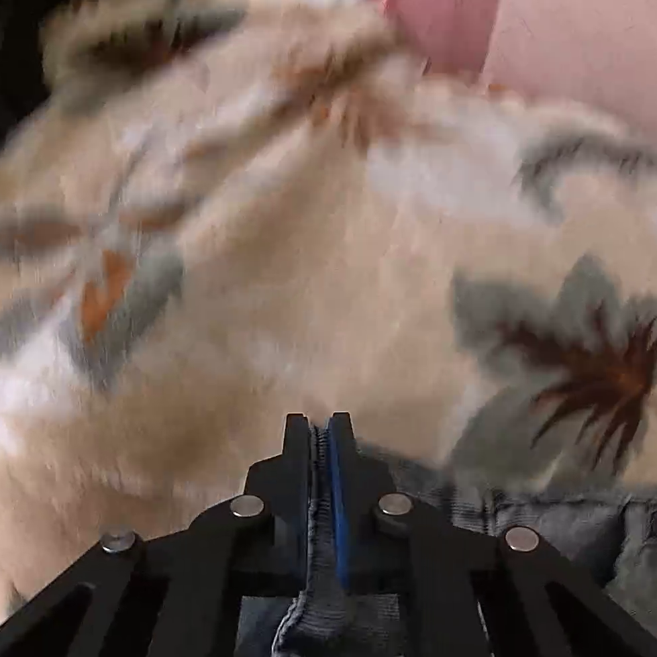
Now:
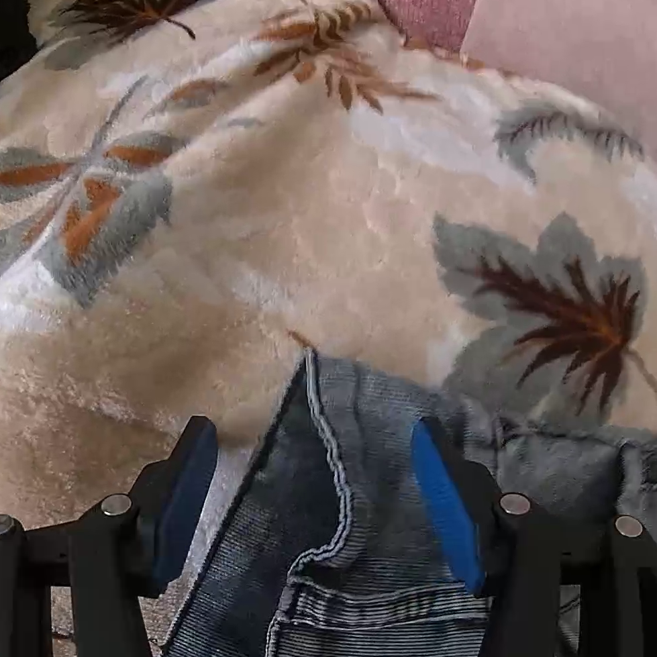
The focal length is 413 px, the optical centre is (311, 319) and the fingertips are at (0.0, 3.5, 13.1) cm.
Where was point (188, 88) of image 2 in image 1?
[200, 142]
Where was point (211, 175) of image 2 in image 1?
[223, 244]
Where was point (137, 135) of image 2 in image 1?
[151, 199]
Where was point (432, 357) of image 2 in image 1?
[445, 421]
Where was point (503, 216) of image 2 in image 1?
[525, 262]
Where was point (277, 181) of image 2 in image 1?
[291, 245]
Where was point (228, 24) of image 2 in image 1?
[240, 65]
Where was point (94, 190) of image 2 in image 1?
[109, 261]
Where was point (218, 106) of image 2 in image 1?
[231, 160]
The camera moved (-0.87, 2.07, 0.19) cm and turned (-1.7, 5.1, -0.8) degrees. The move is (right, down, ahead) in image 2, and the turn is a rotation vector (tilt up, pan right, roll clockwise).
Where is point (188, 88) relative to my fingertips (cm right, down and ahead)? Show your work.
Match in image 1: (200, 142)
Lens distortion: too large to triangulate
Depth by eye ≈ 17.0 cm
Right of the camera ≈ -5.9 cm
Down from the camera ≈ -11.1 cm
Offset = (right, down, depth) - fingertips = (-5.9, -11.1, 17.0) - (0.0, 3.5, 13.1) = (-5.9, -14.6, 3.9) cm
If I closed now, would that point be between the fingertips? no
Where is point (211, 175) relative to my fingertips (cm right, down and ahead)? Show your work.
Match in image 1: (223, 244)
Lens distortion: too large to triangulate
Depth by eye ≈ 14.5 cm
Right of the camera ≈ -3.8 cm
Down from the camera ≈ -5.4 cm
Offset = (right, down, depth) - fingertips = (-3.8, -5.4, 14.5) - (0.0, 3.5, 13.1) = (-3.8, -8.9, 1.4) cm
If I closed now, would that point be between the fingertips? no
